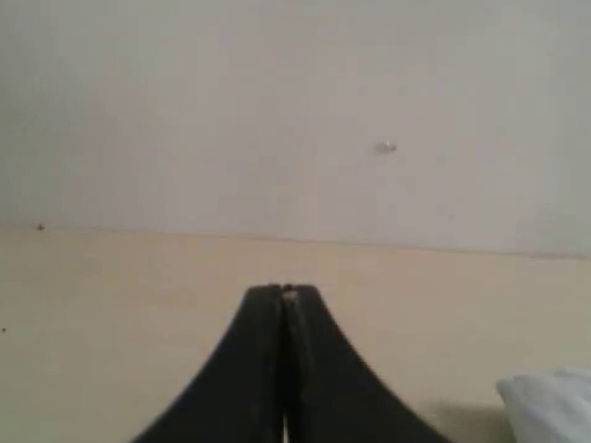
**How far off is the plain whitish wall near (253, 59) from the white short-sleeved cotton t-shirt near (570, 419)?
Options: 74.9 cm | 135.3 cm | 41.5 cm**
41.5 cm

**between the pale beige tabletop near (66, 320) and the plain whitish wall near (253, 59) which is further from camera
Options: the pale beige tabletop | the plain whitish wall**
the plain whitish wall

**What's the range from the camera to the white short-sleeved cotton t-shirt near (570, 419)?
Options: 38.9 cm | 84.0 cm**
38.9 cm

**How far from the camera would you say point (543, 422) is?
Options: 39.1 cm | 221.6 cm | 69.7 cm | 124.3 cm**
39.1 cm

**Camera distance of point (413, 172)?
Options: 101.5 cm | 68.5 cm | 46.3 cm | 150.4 cm**
68.5 cm

**Quick one: depth of point (296, 51)?
Options: 6.1 cm | 61.1 cm | 13.1 cm | 28.3 cm**
61.1 cm

**Could you estimate how far point (263, 54) is from the camera?
Options: 60.9 cm | 96.2 cm**
60.9 cm

